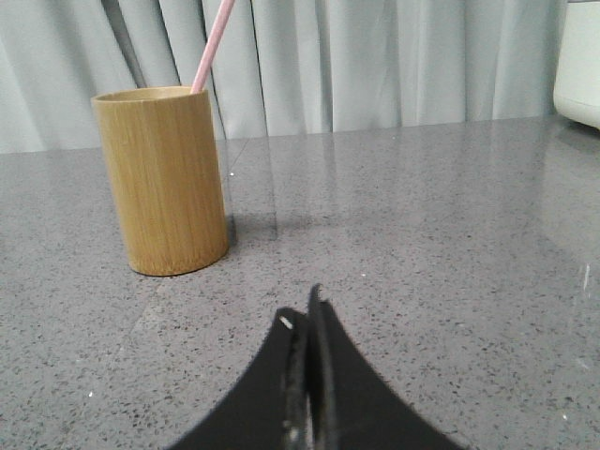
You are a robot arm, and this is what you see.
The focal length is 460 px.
Give the pixel coordinates of the holder. <166, 179>
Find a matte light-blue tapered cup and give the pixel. no matte light-blue tapered cup in view
